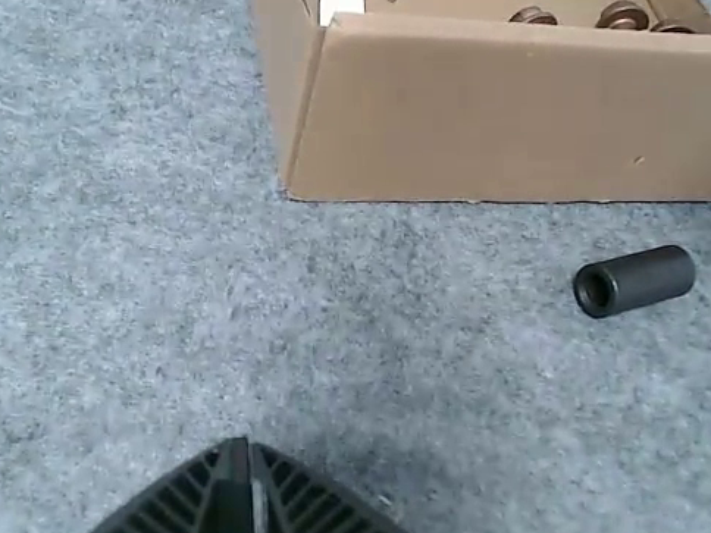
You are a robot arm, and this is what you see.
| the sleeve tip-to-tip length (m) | 0.04 |
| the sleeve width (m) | 0.02 |
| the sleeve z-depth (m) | 0.21 |
